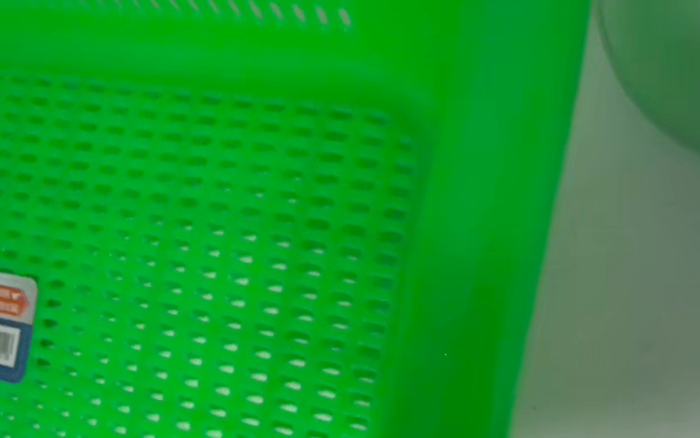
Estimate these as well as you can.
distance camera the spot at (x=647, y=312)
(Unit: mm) Estimated at 147 mm.
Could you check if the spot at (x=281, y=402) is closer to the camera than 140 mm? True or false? False.
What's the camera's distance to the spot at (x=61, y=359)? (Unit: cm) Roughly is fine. Roughly 21 cm from the viewpoint.
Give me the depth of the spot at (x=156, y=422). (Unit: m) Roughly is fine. Somewhere near 0.19 m.
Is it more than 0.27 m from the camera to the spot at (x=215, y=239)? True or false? False.
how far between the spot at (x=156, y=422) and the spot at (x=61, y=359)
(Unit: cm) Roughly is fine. That's roughly 4 cm.
